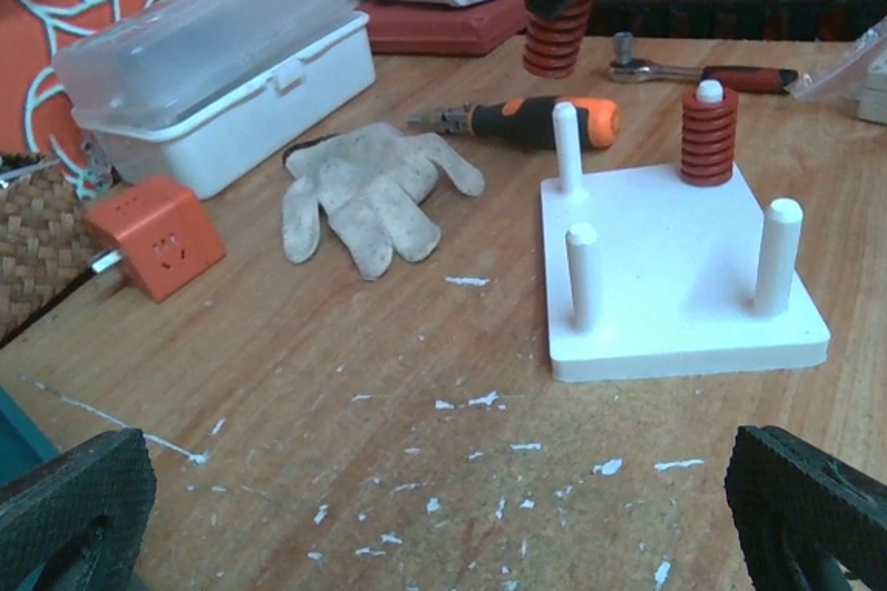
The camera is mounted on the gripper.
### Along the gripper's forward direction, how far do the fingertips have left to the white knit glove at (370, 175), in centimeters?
34.8cm.

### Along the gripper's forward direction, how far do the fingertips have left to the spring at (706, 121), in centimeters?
26.2cm.

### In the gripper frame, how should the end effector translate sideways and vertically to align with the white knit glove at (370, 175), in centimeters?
5.1cm left and 7.4cm down.

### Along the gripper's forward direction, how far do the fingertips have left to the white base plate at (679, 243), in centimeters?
22.1cm.

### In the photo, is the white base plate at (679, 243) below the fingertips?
No.

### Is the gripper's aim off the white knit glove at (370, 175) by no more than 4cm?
No.

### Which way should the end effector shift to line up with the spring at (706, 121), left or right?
Right.

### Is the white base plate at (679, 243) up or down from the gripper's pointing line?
Down.

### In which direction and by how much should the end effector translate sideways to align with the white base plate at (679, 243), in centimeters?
12.8cm right.

